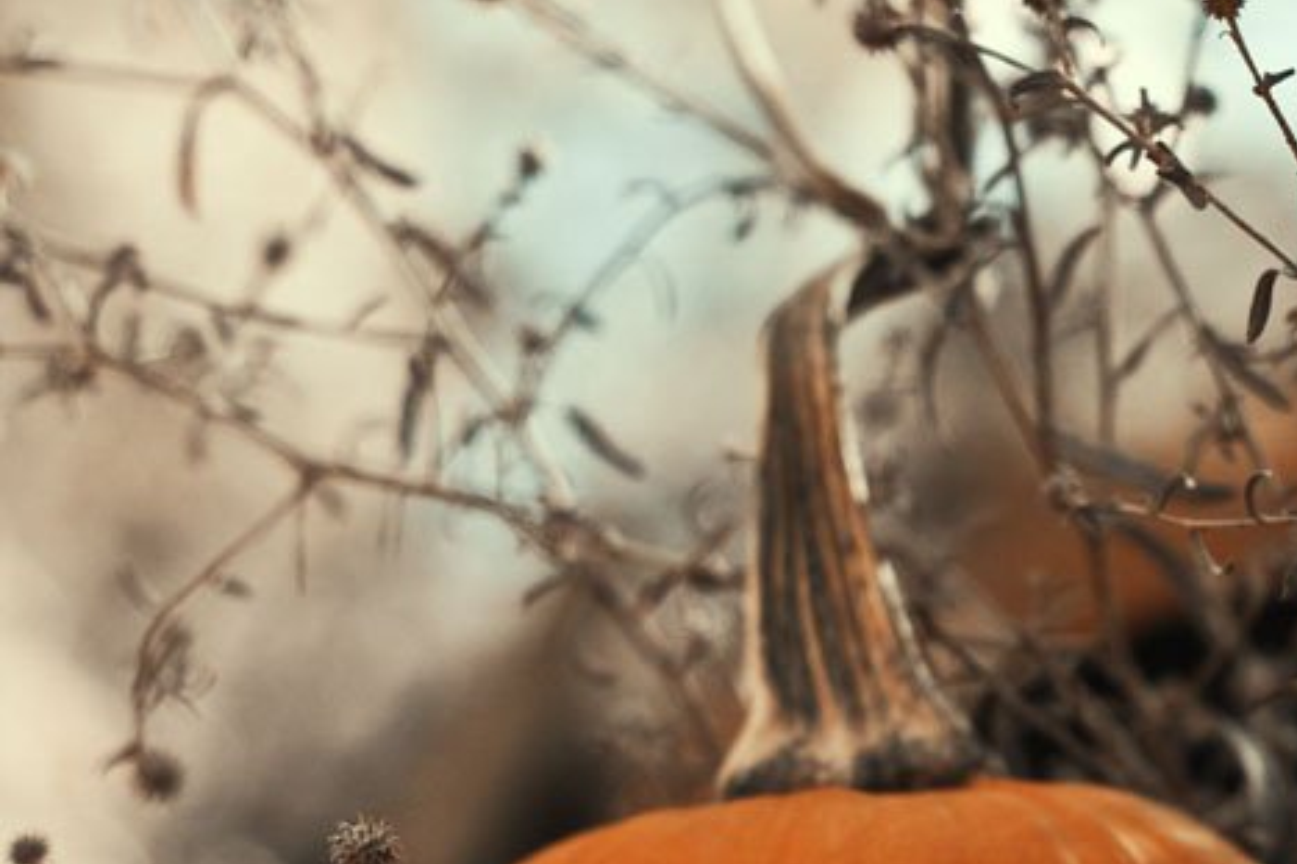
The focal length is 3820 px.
1. Let me know the depth of the pumpkin stem at pixel [826, 593]. Round it.
roughly 66cm
